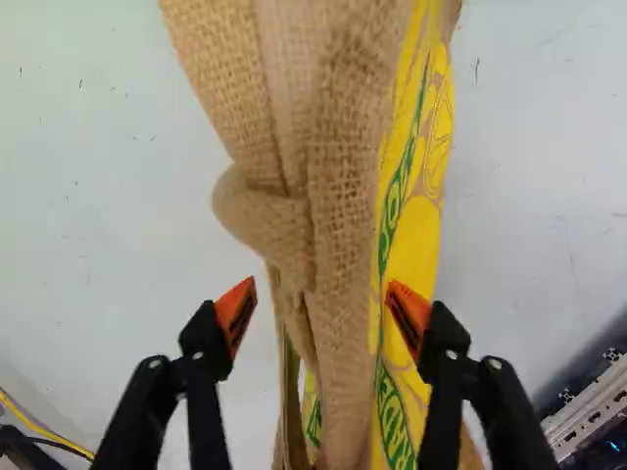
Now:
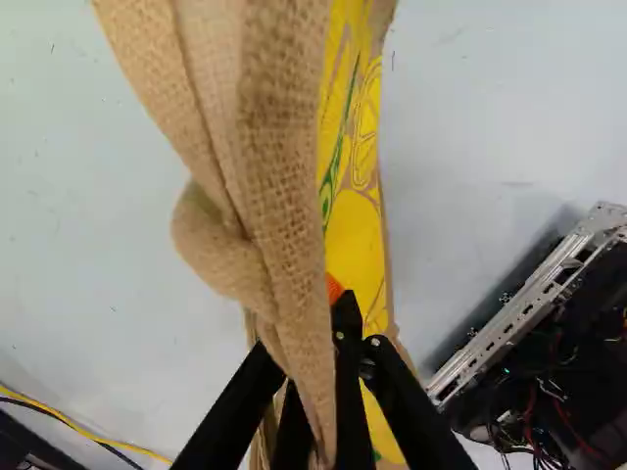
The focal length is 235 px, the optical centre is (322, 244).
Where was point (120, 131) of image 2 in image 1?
[155, 173]
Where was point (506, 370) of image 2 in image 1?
[614, 446]
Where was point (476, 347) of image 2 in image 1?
[575, 414]
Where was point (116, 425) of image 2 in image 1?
hidden
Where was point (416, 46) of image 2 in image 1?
[504, 53]
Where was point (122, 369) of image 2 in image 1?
hidden
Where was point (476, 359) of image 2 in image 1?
[575, 432]
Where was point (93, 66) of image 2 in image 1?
[125, 104]
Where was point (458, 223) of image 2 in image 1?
[552, 264]
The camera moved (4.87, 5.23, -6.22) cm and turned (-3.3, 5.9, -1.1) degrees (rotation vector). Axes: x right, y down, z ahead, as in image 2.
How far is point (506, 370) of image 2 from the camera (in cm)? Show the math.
Same point in image 1: (614, 446)
Lens distortion: too large to triangulate
Depth ≈ 43.6 cm
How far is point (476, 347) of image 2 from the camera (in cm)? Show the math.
Same point in image 1: (575, 414)
Lens distortion: too large to triangulate
Depth ≈ 46.9 cm
